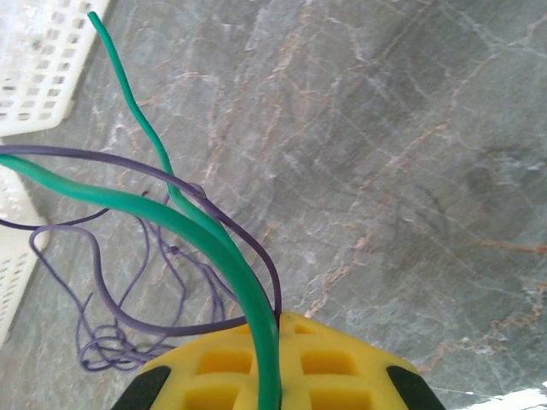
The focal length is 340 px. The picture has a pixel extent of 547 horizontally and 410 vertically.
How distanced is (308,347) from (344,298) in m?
0.07

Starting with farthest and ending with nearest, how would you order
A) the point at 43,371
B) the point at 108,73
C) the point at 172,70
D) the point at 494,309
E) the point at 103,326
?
the point at 43,371
the point at 103,326
the point at 108,73
the point at 172,70
the point at 494,309

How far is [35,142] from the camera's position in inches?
11.65

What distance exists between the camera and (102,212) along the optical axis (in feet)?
0.79

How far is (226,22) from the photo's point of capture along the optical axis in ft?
0.55

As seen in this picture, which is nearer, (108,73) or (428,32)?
(428,32)

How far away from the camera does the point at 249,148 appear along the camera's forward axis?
0.16 meters

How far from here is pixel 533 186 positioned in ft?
0.34

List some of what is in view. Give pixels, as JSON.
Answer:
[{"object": "purple cable", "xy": [135, 318]}, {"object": "green cable", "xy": [200, 226]}]

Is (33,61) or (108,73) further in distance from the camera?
(108,73)

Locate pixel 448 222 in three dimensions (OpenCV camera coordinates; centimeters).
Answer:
(6.1, 0.6, 11.7)

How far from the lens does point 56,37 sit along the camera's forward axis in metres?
0.20

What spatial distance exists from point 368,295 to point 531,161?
7.3 cm

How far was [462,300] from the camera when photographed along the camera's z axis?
11.6cm

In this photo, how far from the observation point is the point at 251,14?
158mm

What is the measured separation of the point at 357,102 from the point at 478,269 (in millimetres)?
75

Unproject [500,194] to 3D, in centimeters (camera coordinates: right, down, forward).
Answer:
(7.4, -0.3, 10.8)

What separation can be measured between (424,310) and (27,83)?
252mm
